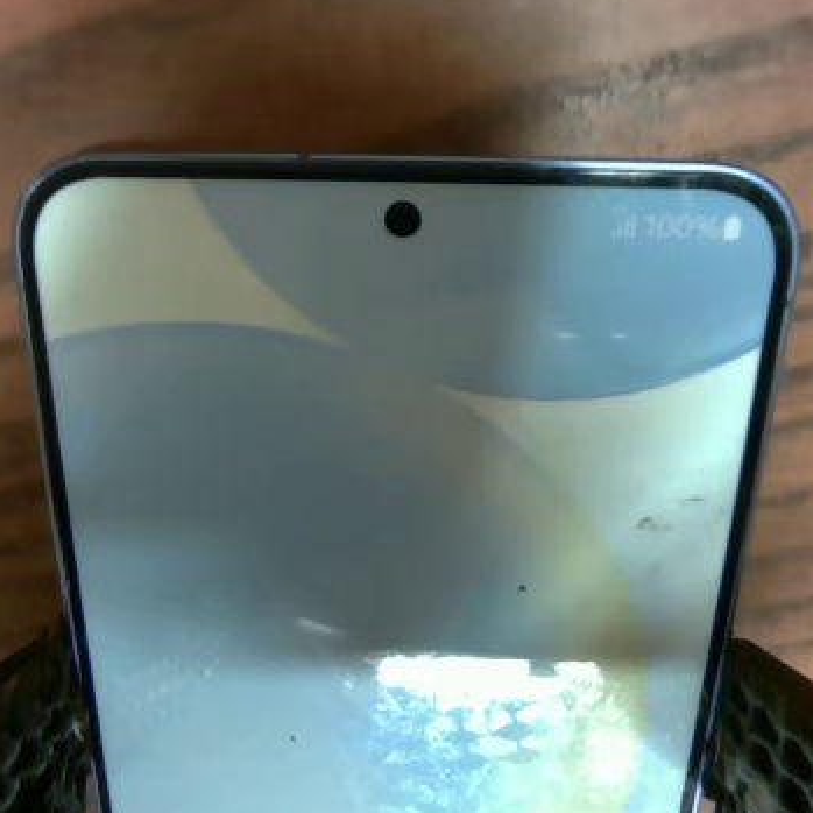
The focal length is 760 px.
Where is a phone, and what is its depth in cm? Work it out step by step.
Position in the image: (401, 366)
Edge pixels: (50, 488), (755, 488)
Span in pixels = 755 − 50 = 705 px
Actual span ≈ 7.6 cm
Distance from the camera = focal length × actual span / span in pixels = 760 × 7.6 / 705 = 8.2 cm
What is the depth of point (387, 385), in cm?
7.6
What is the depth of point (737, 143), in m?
0.077
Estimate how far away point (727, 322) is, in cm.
7.5
